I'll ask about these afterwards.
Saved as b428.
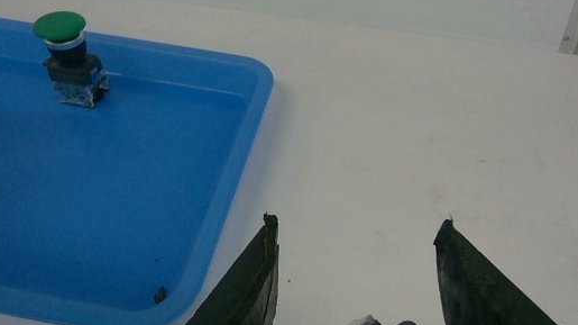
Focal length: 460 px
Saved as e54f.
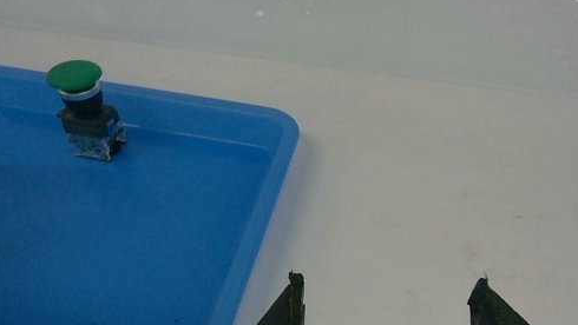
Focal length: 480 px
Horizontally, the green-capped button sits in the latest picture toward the left.
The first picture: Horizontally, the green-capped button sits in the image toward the left.
